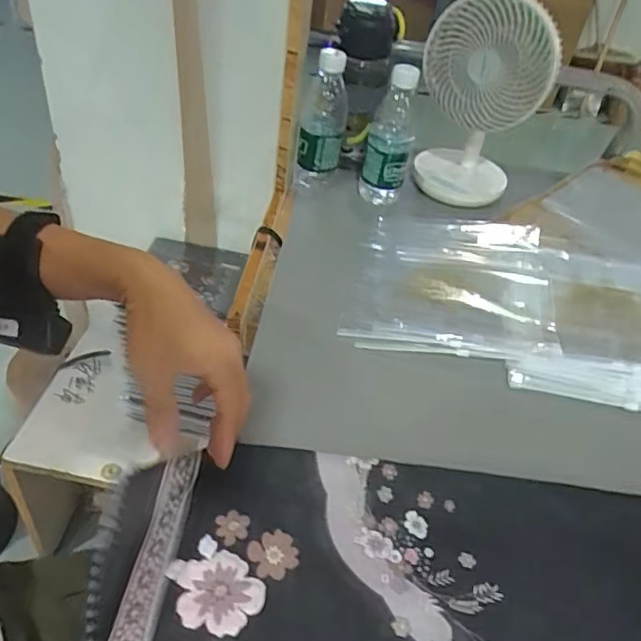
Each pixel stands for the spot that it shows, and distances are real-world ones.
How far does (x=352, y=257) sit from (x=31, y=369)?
0.879 m

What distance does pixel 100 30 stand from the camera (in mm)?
757

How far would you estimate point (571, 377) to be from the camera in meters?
0.563

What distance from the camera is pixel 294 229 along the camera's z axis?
2.437 ft

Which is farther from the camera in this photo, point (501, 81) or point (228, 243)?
point (228, 243)

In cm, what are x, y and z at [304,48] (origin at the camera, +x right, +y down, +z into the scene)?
(-1.9, -32.3, 67.7)

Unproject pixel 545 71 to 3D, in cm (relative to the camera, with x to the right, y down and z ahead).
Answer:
(27.6, -30.6, 70.4)

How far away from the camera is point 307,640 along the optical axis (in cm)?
37.8

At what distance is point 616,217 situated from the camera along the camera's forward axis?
774 mm

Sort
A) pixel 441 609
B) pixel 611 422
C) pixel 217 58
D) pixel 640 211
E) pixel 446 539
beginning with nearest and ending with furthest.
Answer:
pixel 441 609, pixel 446 539, pixel 611 422, pixel 217 58, pixel 640 211

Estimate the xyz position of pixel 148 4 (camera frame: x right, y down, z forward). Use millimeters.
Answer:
(-212, -387, 697)

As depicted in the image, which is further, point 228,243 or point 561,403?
point 228,243

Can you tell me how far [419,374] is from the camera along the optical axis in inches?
22.20

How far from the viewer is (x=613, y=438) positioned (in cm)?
52.5

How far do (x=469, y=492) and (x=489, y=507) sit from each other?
1.9 centimetres

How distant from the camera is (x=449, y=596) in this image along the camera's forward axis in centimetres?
40.2

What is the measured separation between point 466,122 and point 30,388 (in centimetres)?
103.4

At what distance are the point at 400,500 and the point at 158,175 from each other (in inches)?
24.36

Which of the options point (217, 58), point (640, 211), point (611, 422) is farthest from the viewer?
point (640, 211)

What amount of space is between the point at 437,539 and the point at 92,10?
2.483 ft

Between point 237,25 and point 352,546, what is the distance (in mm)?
574

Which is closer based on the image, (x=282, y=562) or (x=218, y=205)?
(x=282, y=562)

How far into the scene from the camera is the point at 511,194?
0.864m
